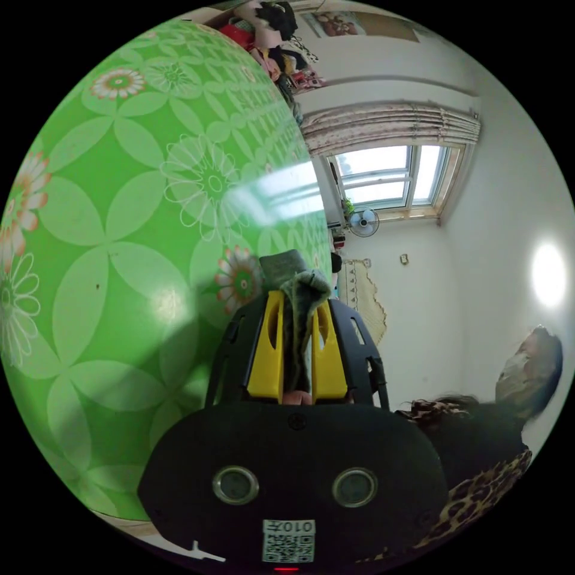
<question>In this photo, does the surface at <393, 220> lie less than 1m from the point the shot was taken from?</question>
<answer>No.</answer>
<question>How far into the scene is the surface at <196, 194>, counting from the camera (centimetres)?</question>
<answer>It's 11.5cm away.</answer>
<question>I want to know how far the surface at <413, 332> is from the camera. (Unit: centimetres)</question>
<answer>Roughly 245.2cm from the viewpoint.</answer>
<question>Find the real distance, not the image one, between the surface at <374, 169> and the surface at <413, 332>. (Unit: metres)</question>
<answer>Straight line: 2.881m.</answer>
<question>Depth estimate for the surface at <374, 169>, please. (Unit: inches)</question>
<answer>Approximately 85.9in.</answer>
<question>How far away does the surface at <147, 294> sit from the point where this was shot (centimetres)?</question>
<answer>Roughly 8.0cm.</answer>
